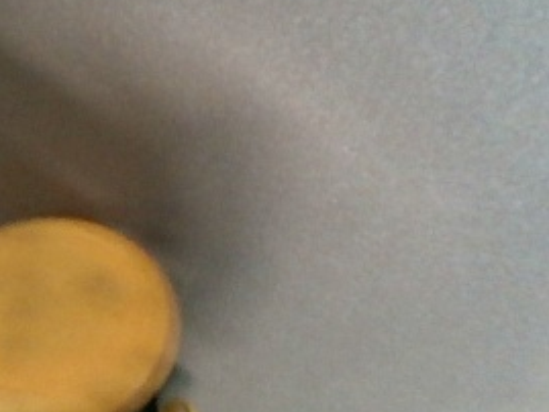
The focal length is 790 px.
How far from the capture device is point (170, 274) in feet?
0.46

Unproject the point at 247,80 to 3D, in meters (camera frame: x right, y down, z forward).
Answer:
(-0.004, -0.018, 0.114)

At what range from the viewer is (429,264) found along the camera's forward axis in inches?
5.71

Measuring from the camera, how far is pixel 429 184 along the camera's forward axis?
0.433 ft

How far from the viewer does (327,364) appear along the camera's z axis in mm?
162

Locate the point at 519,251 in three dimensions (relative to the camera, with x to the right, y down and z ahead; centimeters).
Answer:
(4.1, 0.8, 14.6)

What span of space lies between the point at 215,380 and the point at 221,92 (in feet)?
0.23

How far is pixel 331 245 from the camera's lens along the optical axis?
5.47 inches

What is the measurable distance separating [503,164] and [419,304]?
0.111 feet

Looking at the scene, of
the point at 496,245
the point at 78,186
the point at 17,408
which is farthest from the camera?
the point at 496,245

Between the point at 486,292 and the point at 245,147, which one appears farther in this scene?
the point at 486,292

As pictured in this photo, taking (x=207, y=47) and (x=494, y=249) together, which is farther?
(x=494, y=249)

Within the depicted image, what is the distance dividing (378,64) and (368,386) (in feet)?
0.26

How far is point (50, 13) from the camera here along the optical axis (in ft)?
0.34

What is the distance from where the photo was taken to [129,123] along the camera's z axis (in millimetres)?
116

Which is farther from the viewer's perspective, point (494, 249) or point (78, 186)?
point (494, 249)

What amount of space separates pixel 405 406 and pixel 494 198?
60 mm

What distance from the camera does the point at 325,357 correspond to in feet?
0.53

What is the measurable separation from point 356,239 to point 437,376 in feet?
0.15

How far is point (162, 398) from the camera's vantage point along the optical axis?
165 millimetres

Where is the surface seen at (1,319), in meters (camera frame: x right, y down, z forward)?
(-0.038, 0.016, 0.107)

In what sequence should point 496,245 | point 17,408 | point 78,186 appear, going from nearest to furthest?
point 17,408
point 78,186
point 496,245
